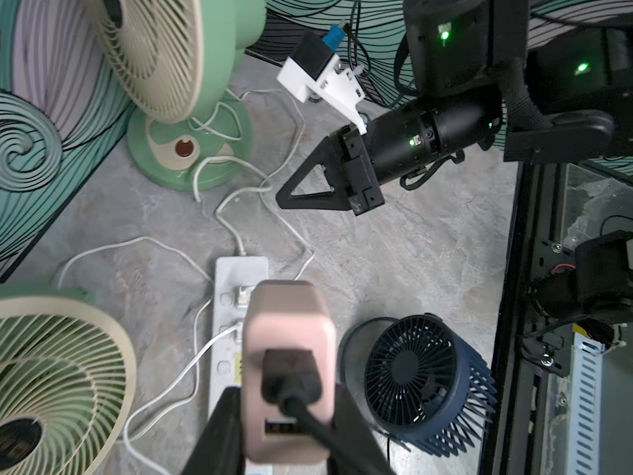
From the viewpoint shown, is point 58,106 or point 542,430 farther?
point 542,430

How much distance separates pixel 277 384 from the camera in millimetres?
62

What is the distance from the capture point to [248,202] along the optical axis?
1.528 feet

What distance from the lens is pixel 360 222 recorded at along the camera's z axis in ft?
1.61

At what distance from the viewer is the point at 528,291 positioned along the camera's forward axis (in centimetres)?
48.4

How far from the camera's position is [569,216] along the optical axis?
562 millimetres

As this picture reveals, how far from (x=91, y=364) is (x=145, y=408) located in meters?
0.11

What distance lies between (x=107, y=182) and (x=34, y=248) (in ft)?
0.45

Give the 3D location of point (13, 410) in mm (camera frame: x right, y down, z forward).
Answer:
(-265, 142, 218)

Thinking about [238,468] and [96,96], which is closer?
[238,468]

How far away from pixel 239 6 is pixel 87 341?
355 millimetres

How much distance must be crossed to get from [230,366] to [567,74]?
0.40 meters

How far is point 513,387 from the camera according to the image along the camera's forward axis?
43.3 cm

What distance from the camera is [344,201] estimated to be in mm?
280

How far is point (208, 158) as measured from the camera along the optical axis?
1.458 feet

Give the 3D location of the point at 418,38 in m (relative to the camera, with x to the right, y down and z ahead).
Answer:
(0.068, -0.128, 0.203)

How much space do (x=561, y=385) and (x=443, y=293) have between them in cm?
18.9

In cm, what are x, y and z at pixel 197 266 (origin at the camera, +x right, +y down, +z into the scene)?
(-18.1, 4.1, 41.0)

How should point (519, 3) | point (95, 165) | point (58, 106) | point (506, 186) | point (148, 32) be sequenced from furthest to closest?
point (506, 186) > point (95, 165) > point (58, 106) > point (148, 32) > point (519, 3)

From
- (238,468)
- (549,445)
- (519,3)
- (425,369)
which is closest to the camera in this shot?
(238,468)

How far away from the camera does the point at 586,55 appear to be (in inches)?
7.78

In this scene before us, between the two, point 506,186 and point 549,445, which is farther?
point 506,186

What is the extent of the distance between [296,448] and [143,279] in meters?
0.41
